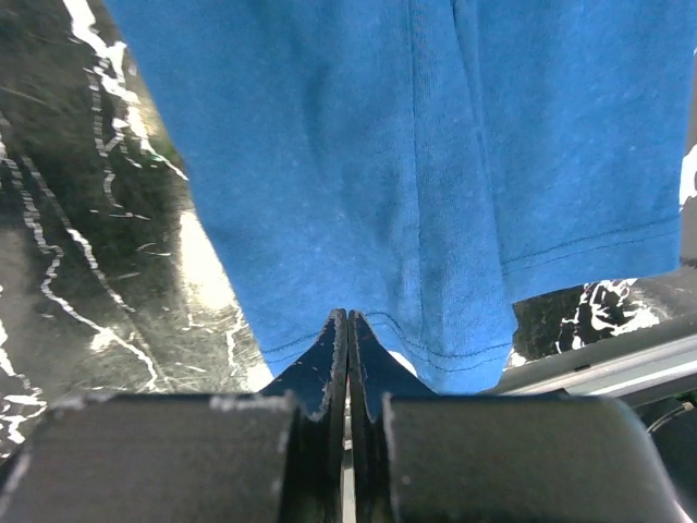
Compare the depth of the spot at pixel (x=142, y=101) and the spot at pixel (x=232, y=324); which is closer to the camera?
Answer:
the spot at pixel (x=142, y=101)
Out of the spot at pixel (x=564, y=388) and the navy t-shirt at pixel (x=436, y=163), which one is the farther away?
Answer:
the spot at pixel (x=564, y=388)
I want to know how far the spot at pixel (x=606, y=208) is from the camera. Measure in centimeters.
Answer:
19.8 centimetres
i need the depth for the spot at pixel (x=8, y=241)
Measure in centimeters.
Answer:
17.2 centimetres
